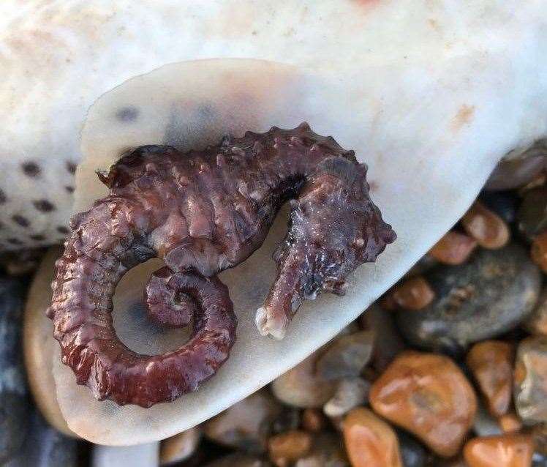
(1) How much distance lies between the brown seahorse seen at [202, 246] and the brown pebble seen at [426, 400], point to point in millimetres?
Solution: 52 millimeters.
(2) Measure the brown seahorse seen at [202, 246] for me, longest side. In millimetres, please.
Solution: 49 millimeters.
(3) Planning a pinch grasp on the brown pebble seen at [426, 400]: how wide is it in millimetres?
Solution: 17 millimeters.
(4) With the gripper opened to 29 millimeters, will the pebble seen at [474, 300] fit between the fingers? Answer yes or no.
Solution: Yes.
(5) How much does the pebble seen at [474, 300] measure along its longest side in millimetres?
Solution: 26 millimeters.
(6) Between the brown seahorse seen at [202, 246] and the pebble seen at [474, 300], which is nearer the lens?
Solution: The brown seahorse.
